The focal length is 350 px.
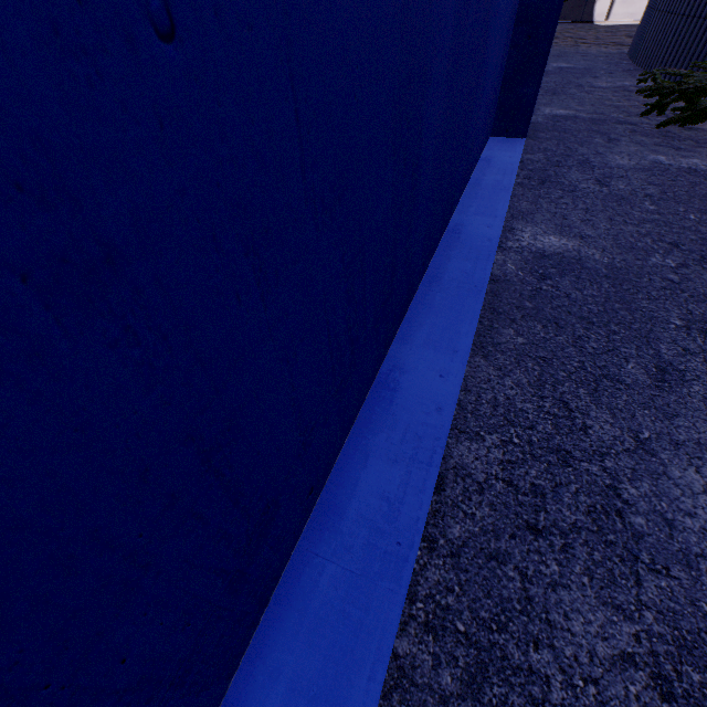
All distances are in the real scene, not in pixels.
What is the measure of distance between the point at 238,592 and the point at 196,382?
0.82m

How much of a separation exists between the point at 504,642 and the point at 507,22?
5345 mm

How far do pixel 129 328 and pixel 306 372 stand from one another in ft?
2.24

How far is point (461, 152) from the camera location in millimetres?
3086

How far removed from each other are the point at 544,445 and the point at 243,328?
5.78 feet

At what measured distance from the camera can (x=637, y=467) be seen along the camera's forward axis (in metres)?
1.79

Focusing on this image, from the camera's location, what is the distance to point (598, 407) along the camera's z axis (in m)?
2.04

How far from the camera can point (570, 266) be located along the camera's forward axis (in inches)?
118

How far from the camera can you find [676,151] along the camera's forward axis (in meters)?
4.71

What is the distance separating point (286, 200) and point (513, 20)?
17.6ft

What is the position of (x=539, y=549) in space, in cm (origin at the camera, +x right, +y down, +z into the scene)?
(82, 86, 155)

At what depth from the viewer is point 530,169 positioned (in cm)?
449

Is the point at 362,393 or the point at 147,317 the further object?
the point at 362,393

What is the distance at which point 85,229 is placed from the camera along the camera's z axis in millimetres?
437

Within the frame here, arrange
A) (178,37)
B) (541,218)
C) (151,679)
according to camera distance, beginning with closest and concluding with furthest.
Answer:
(178,37)
(151,679)
(541,218)

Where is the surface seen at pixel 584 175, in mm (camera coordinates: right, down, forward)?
(2818, -2173, 4305)

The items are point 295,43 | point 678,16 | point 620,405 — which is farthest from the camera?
point 678,16

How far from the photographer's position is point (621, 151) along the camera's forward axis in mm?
4789

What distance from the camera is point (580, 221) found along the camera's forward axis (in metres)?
3.53

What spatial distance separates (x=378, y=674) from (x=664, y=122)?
6.24m

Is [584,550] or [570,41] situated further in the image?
[570,41]

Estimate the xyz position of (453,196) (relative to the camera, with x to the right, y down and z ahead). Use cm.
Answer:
(94, -148, 332)

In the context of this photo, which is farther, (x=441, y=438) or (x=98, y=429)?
(x=441, y=438)
